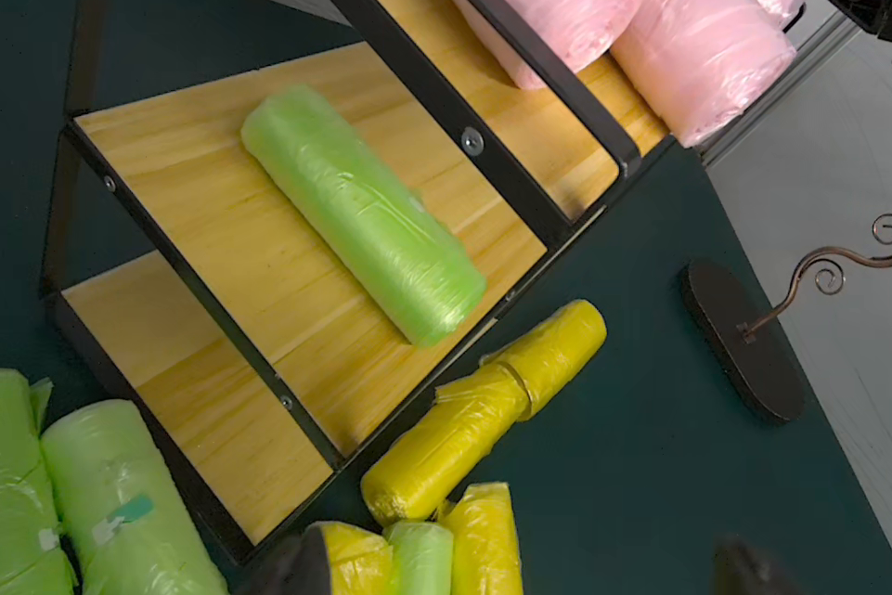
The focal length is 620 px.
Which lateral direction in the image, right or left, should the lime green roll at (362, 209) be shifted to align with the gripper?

right

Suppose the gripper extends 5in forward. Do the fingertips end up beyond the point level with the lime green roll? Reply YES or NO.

NO.

